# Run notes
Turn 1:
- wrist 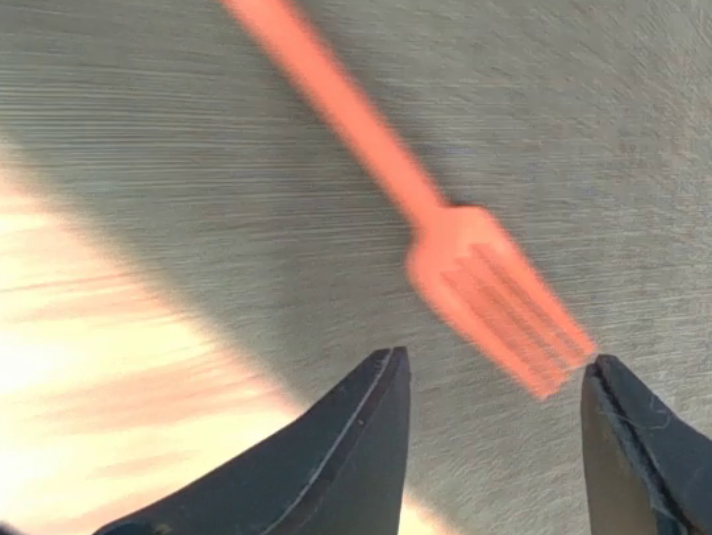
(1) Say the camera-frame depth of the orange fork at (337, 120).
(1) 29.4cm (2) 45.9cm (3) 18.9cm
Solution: 3
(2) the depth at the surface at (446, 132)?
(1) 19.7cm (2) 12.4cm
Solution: 1
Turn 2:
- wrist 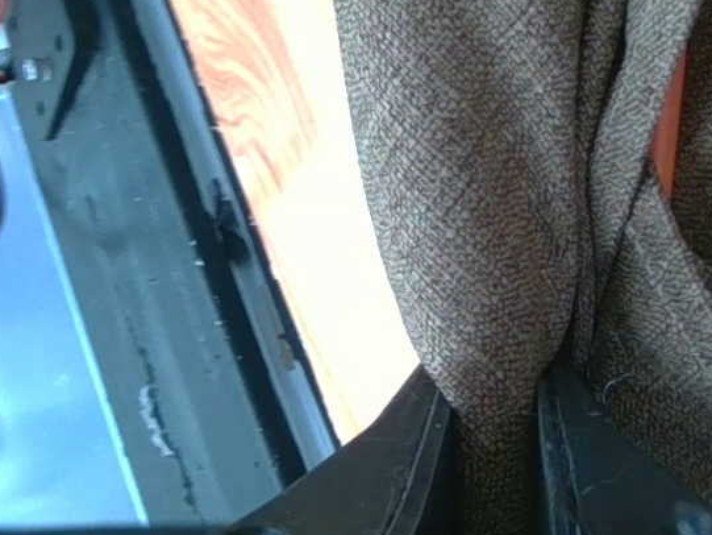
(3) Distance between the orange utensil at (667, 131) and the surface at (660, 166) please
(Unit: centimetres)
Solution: 0.5cm.
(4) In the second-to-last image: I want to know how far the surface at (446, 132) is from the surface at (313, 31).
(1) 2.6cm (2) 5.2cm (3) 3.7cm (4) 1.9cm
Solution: 3
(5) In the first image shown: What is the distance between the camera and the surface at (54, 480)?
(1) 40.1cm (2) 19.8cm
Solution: 2
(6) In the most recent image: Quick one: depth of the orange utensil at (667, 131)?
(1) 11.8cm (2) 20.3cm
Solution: 1
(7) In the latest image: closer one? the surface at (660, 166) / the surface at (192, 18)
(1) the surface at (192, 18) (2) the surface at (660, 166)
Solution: 2
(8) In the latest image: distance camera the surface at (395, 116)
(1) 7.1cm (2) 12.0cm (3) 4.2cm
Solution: 2
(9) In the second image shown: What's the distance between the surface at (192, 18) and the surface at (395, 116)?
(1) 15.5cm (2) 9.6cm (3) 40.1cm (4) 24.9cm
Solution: 1
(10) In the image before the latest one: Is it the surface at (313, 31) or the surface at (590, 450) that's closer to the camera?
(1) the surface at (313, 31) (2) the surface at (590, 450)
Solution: 2
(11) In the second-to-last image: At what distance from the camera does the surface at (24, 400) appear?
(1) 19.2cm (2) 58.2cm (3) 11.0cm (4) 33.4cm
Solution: 1
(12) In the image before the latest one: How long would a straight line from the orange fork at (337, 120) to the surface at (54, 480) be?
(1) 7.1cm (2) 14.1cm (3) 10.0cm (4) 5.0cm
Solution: 3
